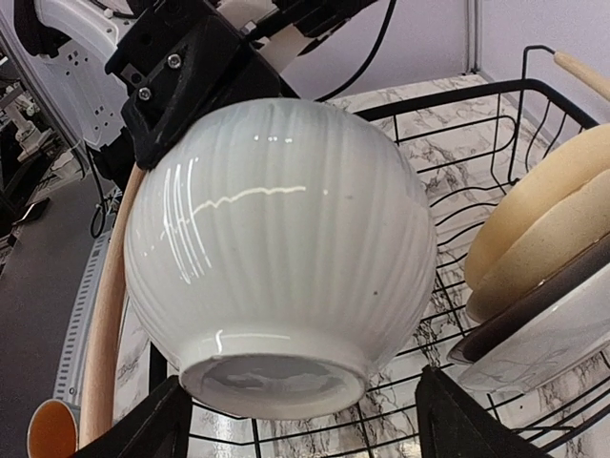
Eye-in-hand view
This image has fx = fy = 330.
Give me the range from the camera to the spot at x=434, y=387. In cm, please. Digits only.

8.2

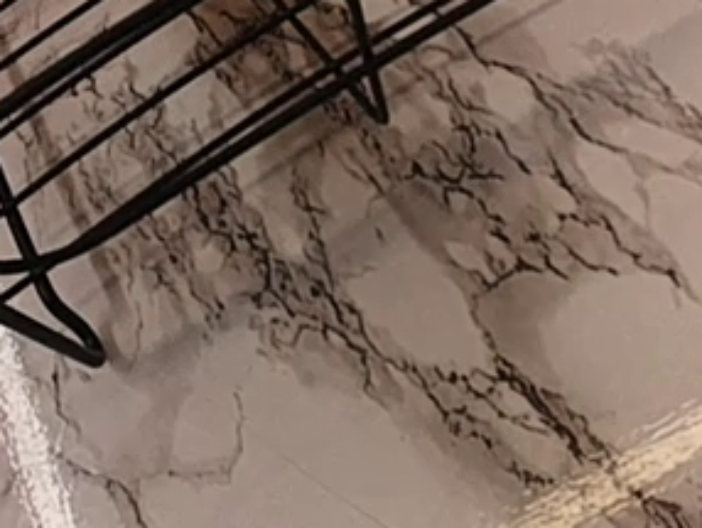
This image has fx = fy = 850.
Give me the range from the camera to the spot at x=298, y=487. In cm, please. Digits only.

21.1

